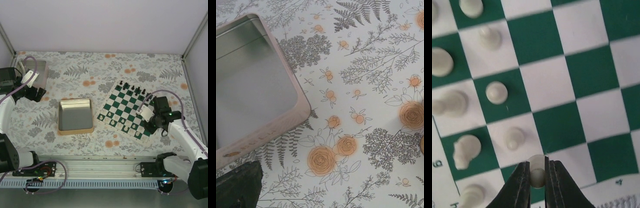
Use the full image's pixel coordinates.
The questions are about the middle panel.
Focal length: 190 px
<question>Please find the distance between the pinkish square tray at <225, 91> and the gripper's fingertips.
Options: 313 mm | 86 mm | 164 mm</question>
<answer>313 mm</answer>
